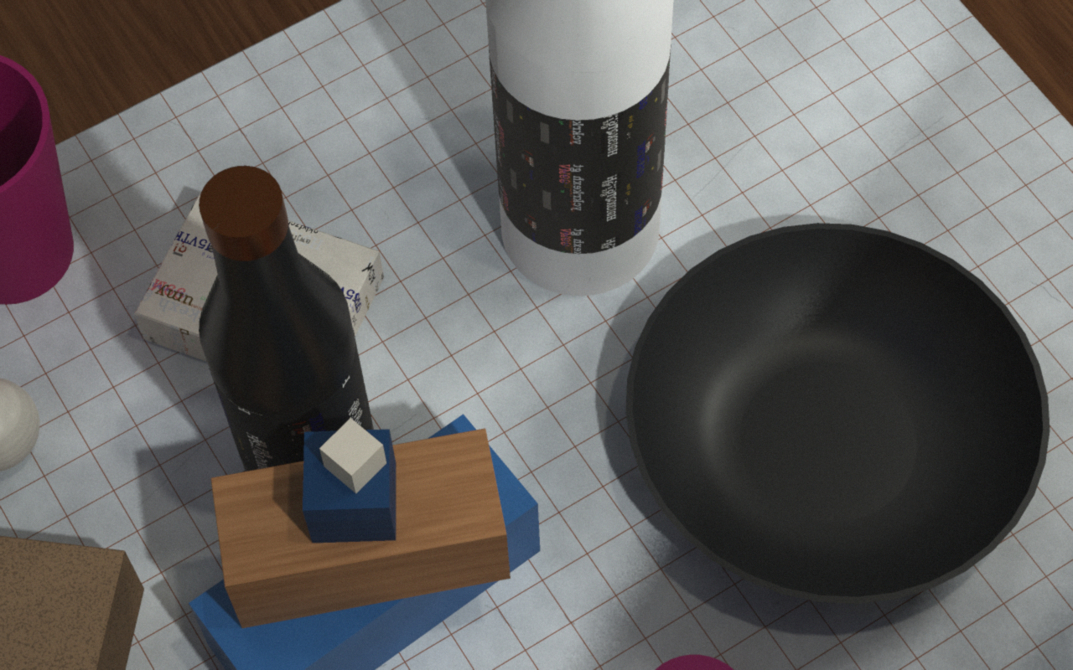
additional distance pixel (200, 361) beyond the bottle near (273, 326) - 18.4 cm.
line length the bowl near (837, 413) to the block near (344, 506) - 26.5 cm.
the block near (344, 506) z distance from camera - 81.0 cm.
camera-to-cube near (353, 456) distance - 80.1 cm.
pixel (221, 331) or the bowl near (837, 413) farther away - The bowl near (837, 413).
pixel (50, 641) distance from pixel (294, 317) - 18.6 cm.
pixel (474, 138) vs pixel (294, 317) closest - Pixel (294, 317).
distance the cube near (353, 456) to the bottle near (273, 326) - 5.8 cm.
